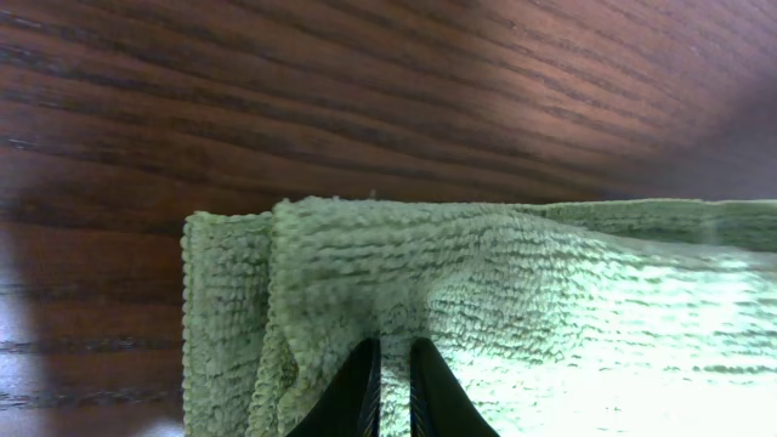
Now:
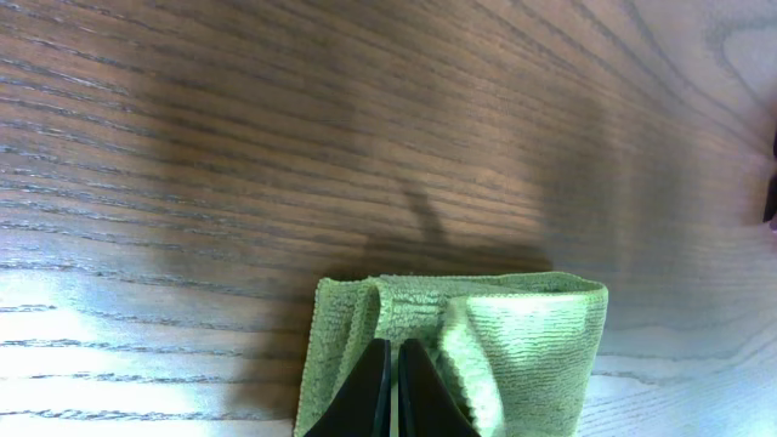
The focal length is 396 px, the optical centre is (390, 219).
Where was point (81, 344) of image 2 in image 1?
out of view
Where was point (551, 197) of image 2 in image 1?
[579, 44]
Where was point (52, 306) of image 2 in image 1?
out of view
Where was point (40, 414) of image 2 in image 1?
out of view
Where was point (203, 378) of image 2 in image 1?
out of view
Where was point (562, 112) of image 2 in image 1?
out of view
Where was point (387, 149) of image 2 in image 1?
out of view
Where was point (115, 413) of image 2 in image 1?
out of view
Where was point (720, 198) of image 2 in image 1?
out of view
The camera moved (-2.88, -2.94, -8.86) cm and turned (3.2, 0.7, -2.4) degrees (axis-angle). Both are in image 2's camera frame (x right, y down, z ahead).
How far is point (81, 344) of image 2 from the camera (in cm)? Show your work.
Match in image 1: out of view, so can't triangulate
Depth ≈ 11.5 cm
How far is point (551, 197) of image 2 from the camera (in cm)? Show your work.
Match in image 1: (579, 44)
Lens distortion: small
With the camera's turn undone = (579, 44) rotated by (-3.2, -0.7, 2.4) degrees = (576, 78)
Shift in y = 78 - 197 = -119 px
Pixels from centre = 78 - 219 = -141 px
Depth = (focal length * move down - pixels from centre * move ahead) / shift = (396 * (-2.94) - (-141) * (-8.86)) / (-119) = (-1164.24 - 1249.26) / (-119) = -2413.5 / (-119) = 20.3 cm
